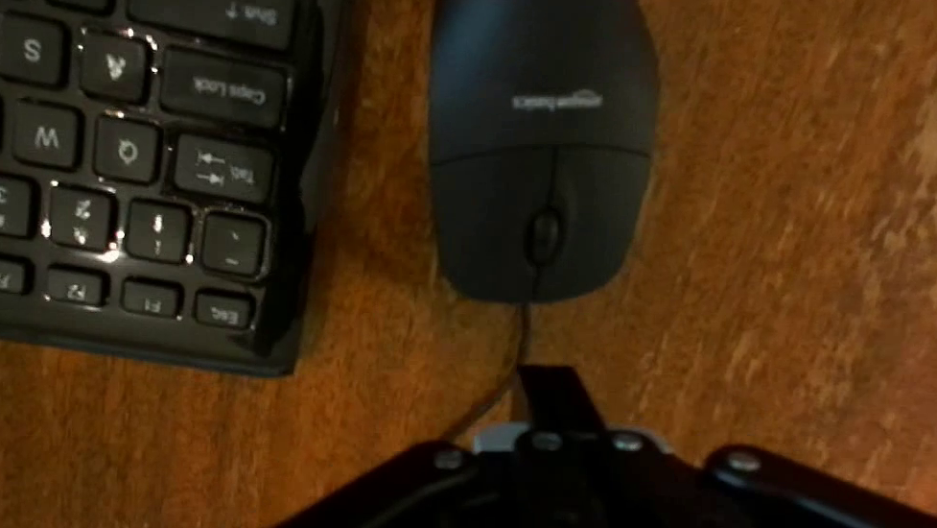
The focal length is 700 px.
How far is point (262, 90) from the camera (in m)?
0.175
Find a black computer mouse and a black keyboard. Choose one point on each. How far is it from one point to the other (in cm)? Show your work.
Black computer mouse: at (544, 56), depth ≈ 17.2 cm
Black keyboard: at (66, 142), depth ≈ 17.3 cm
Gap in the image plane ≈ 11.9 cm
Depth gap = 17.3 - 17.2 = 0.1 cm
Distance = √(gap in the image plane² + depth gap²) = √(11.9² + 0.1²) = 11.9 cm
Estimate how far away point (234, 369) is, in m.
0.198
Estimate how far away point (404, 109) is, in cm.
19.9
